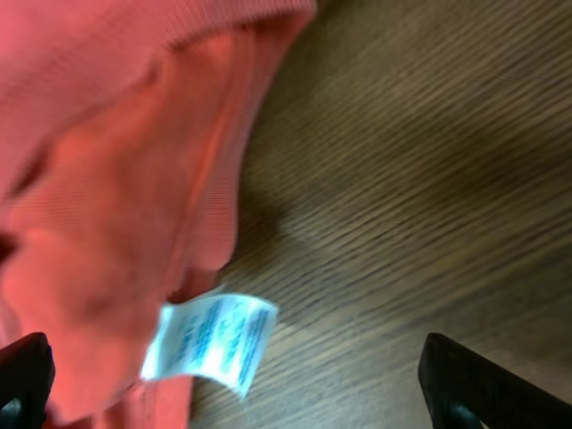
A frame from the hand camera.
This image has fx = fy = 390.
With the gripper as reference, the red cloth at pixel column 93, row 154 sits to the left.
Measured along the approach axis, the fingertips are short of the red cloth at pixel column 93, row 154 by 3 centimeters.
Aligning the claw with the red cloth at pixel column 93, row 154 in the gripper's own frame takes 4 centimeters left and 4 centimeters up.
